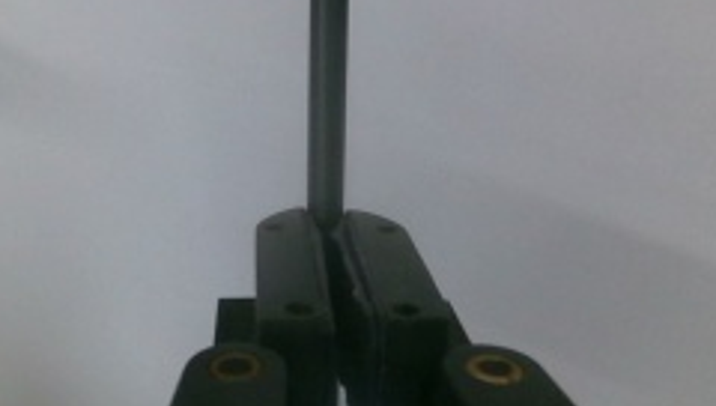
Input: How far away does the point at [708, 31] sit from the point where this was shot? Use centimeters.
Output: The depth is 18.2 cm.
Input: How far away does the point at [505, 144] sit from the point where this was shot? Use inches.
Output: Approximately 6.7 in.
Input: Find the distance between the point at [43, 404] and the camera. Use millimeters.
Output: Around 147 mm.
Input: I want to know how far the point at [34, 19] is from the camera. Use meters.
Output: It's about 0.197 m away.
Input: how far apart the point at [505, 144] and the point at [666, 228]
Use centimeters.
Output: 4.1 cm or so.
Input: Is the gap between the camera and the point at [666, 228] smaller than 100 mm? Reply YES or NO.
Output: NO
